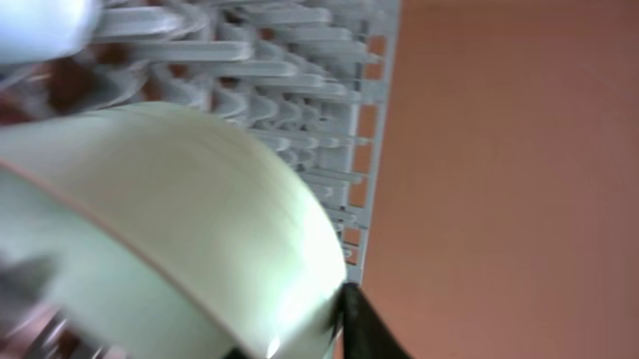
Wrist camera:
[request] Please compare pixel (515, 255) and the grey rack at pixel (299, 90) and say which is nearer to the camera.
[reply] The grey rack at pixel (299, 90).
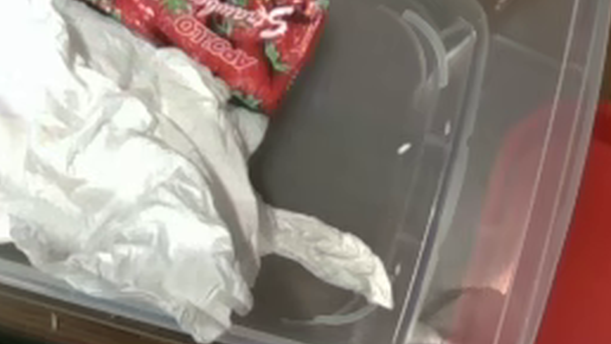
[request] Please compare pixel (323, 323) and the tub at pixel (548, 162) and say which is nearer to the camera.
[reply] The tub at pixel (548, 162).
